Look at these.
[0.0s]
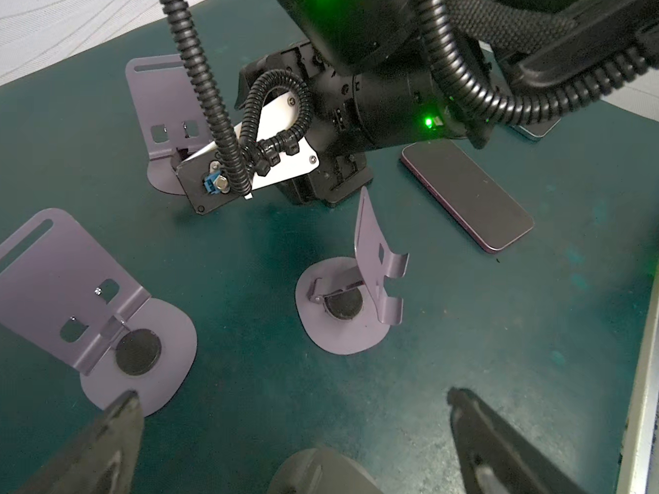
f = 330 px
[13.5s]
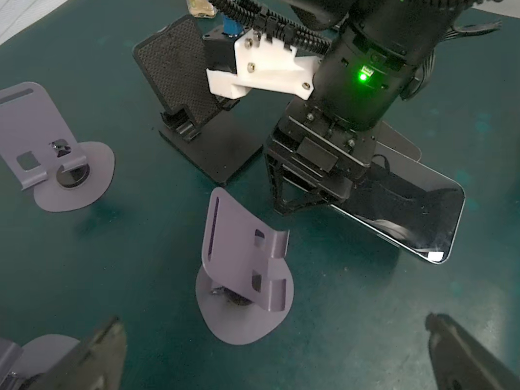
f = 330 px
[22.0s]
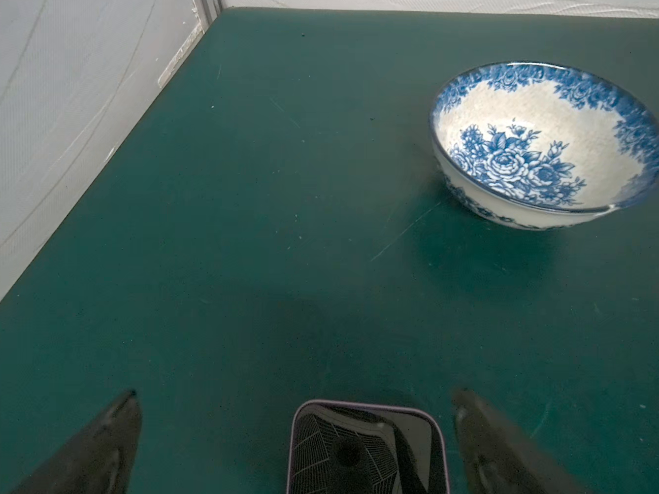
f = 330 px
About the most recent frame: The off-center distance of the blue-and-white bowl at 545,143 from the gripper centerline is 7in right.
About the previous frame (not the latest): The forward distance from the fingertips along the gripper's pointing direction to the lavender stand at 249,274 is 4in.
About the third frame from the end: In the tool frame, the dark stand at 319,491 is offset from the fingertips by 0in right, 3in down and 1in forward.
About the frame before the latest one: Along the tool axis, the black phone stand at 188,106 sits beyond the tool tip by 10in.
